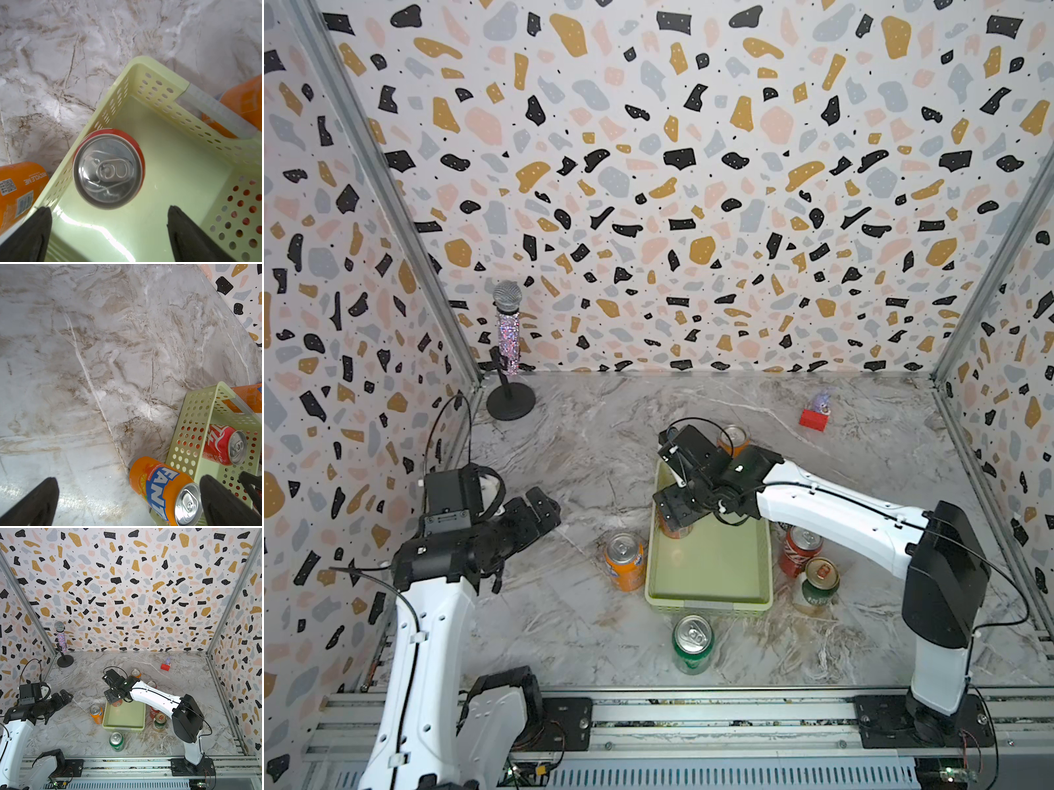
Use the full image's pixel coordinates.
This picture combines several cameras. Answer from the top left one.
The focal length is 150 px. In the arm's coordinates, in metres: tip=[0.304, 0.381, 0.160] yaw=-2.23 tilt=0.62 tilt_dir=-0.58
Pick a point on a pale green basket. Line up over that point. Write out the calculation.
Pale green basket: pixel (198, 173)
Where the gripper would land: (111, 205)
Error right in the image: about 0.126 m
Error up in the image: about 0.010 m
Image right, in the arm's axes = (cos(yaw), sin(yaw)) = (cos(-2.23), sin(-2.23)) = (-0.612, -0.790)
Image up, in the arm's axes = (-sin(yaw), cos(yaw)) = (0.790, -0.612)
Move = error right * image right + error up * image up = 0.126 * (-0.612, -0.790) + 0.010 * (0.790, -0.612) = (-0.069, -0.106) m
Target = tip + move = (0.304, 0.381) + (-0.069, -0.106) = (0.235, 0.275) m
Distance to move = sqrt((-0.069)^2 + (-0.106)^2) = 0.126 m
Lined up before the move (within 0.02 m)? 0.126 >= 0.02, so no
